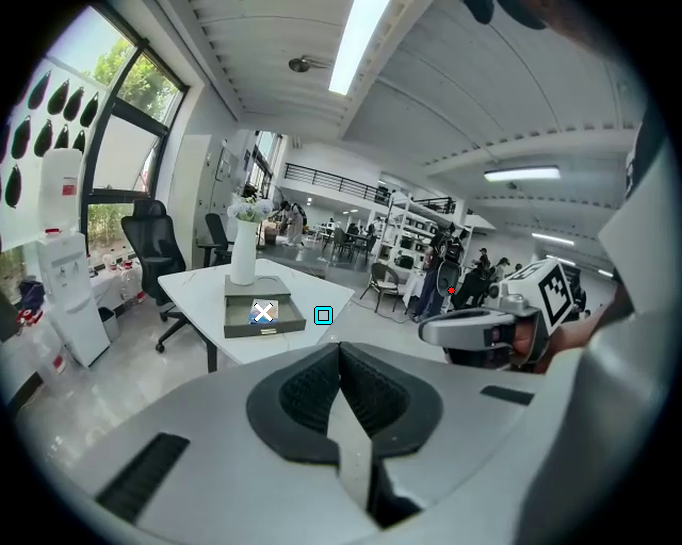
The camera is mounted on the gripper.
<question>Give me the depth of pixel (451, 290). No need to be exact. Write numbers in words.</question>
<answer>seven feet</answer>
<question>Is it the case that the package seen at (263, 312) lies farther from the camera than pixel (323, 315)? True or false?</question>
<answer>false</answer>
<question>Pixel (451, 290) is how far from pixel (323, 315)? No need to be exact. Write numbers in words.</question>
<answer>seven feet</answer>
